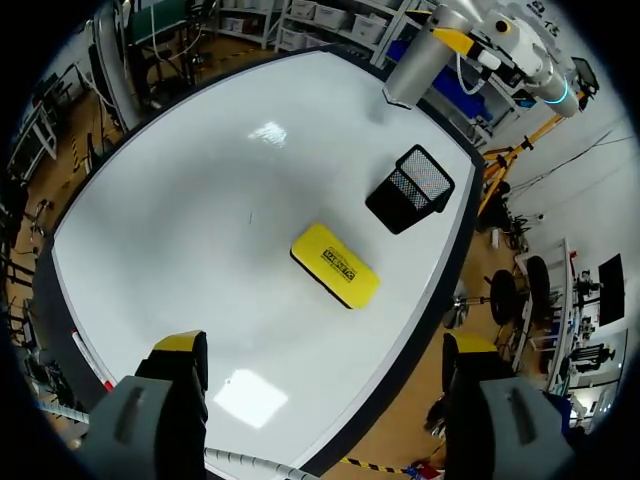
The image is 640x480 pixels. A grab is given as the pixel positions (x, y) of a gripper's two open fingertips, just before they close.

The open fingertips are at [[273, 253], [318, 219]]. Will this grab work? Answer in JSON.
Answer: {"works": false, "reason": "slips"}

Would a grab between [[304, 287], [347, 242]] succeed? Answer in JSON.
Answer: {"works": true}

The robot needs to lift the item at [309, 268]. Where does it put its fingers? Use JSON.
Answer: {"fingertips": [[311, 289], [346, 242]]}

